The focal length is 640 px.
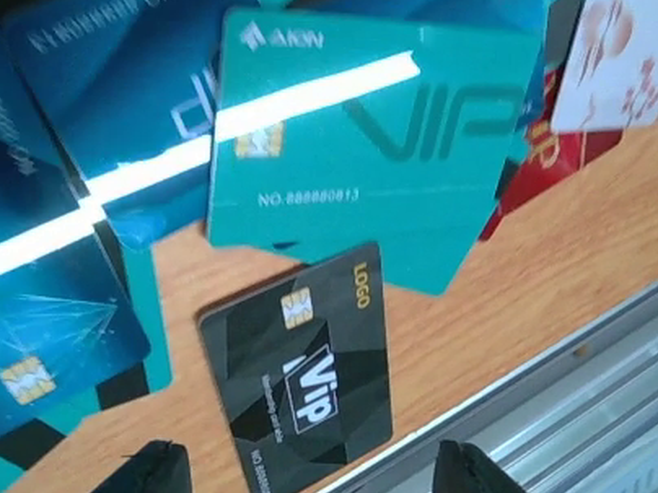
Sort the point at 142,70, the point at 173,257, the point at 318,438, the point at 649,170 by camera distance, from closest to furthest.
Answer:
the point at 142,70
the point at 173,257
the point at 318,438
the point at 649,170

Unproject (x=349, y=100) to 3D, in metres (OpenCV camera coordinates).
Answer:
(0.005, -0.033, 0.146)

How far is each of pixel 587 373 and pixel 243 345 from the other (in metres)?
0.184

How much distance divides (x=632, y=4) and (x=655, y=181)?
0.080 m

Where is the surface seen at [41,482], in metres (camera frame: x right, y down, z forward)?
(-0.071, 0.058, 0.154)

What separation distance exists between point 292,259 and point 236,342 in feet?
0.086

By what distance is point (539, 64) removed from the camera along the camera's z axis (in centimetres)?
17.0

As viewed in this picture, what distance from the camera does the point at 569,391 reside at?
0.280 meters

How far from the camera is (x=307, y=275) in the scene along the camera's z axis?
0.551ft

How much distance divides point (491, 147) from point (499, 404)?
0.475ft

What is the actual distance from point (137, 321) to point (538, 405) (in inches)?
7.57

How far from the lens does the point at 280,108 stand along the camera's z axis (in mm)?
139

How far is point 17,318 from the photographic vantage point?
130mm

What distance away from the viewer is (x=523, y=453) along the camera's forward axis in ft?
0.907

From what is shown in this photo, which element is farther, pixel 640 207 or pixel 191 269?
pixel 640 207

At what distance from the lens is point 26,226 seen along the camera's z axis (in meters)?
0.124

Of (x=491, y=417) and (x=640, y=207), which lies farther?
(x=491, y=417)

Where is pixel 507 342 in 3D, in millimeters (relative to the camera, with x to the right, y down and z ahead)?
(65, 35, 235)

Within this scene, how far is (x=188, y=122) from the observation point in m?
0.131

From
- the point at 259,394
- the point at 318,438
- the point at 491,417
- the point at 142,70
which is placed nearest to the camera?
the point at 142,70

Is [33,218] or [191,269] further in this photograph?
[191,269]

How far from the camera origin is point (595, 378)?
0.285m

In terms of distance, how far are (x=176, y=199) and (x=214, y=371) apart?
51 mm
